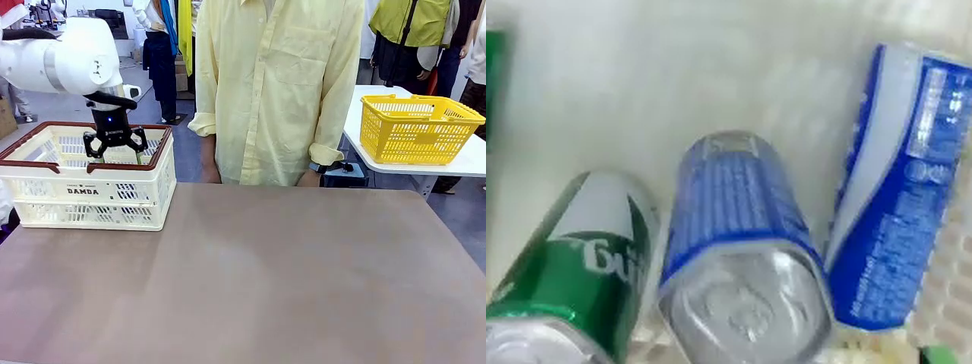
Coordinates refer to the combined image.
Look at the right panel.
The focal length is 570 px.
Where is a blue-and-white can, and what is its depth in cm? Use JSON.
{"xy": [904, 184], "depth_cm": 24.2}
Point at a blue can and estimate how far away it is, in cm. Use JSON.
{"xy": [738, 255], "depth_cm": 15.4}
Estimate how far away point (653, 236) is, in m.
0.257
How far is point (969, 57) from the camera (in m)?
0.257
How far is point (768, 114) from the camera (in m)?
0.273
